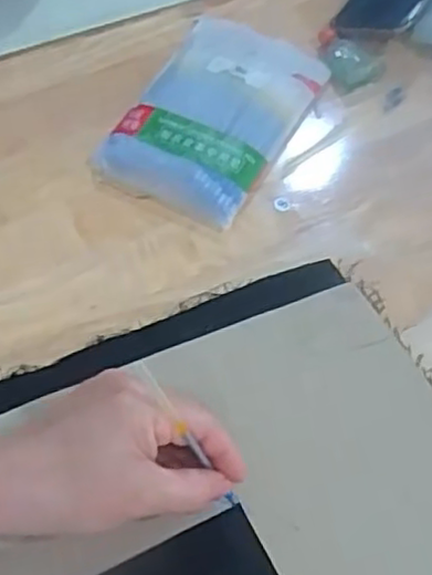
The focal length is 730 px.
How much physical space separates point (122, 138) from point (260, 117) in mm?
100

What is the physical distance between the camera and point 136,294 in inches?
18.84

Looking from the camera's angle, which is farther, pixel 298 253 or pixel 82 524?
pixel 298 253

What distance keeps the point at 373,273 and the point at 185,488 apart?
21.1 cm

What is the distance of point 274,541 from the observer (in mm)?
376

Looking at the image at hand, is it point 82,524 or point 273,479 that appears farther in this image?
point 273,479

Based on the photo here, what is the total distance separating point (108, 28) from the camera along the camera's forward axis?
0.622 m

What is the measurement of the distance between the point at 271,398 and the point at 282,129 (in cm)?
21.7

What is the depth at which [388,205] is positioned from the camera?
1.676 feet

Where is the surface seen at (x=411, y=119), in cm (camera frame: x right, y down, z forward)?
(14.8, -12.5, 55.9)

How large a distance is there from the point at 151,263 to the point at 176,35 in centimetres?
21.6

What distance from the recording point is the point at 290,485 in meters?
0.392

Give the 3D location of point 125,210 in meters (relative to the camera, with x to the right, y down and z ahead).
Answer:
(-0.061, -0.051, 0.517)

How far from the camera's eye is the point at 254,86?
557mm

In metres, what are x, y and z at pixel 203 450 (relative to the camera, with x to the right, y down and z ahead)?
(-0.005, 0.079, 0.349)

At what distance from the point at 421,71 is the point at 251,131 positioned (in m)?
0.152

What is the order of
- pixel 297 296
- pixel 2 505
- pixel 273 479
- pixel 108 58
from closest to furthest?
pixel 2 505 → pixel 273 479 → pixel 297 296 → pixel 108 58

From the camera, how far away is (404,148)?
21.26 inches

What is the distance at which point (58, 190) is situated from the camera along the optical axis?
0.531m

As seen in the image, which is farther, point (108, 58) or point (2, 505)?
point (108, 58)

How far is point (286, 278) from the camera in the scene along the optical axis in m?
0.468

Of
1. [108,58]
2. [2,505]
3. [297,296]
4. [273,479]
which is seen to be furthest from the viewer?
[108,58]

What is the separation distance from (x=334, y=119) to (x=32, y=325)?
265 mm
